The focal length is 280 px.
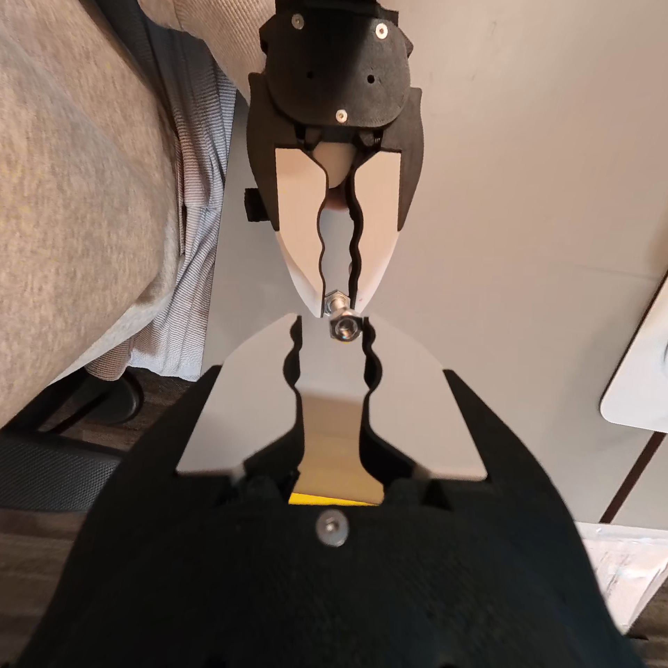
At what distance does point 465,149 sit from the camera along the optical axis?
0.26m

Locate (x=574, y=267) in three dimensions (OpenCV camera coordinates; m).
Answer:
(0.258, -0.072, 0.301)

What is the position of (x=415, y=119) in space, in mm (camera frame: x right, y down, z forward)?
(44, -115, 150)

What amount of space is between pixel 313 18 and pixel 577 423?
0.47 meters

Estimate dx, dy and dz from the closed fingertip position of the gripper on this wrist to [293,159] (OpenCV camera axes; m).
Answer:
(-0.021, -0.084, 0.001)

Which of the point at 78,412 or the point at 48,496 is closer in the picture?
the point at 48,496

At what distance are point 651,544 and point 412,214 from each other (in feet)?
2.02

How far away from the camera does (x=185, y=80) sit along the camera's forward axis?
29.2 centimetres

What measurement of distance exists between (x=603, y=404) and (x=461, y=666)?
44.5 cm

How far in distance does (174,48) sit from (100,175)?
21.4 cm

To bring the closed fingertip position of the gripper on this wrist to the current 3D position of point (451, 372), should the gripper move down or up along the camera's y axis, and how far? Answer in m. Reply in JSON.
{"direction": "down", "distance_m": 0.020}

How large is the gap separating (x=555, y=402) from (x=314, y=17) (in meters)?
0.42

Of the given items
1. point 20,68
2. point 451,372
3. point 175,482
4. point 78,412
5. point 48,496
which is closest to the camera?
point 175,482

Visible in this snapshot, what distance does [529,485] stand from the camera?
6.2cm

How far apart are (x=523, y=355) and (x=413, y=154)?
0.909 ft

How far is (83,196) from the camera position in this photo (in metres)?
0.17

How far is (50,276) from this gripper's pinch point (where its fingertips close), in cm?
16.4

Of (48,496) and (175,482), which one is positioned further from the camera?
(48,496)

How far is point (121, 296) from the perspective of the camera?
0.21m

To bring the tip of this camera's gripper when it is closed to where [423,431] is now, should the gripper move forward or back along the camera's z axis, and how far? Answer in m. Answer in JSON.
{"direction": "back", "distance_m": 0.072}

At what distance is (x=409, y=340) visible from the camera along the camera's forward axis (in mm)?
110

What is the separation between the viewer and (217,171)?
1.093ft

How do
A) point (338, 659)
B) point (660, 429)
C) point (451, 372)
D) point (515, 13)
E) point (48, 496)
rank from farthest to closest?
1. point (660, 429)
2. point (48, 496)
3. point (515, 13)
4. point (451, 372)
5. point (338, 659)

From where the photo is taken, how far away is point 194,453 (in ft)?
0.22

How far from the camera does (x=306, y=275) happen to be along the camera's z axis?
16.0cm

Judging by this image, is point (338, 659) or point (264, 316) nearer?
point (338, 659)

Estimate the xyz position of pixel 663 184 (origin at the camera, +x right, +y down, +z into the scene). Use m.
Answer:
(0.333, -0.151, 0.282)
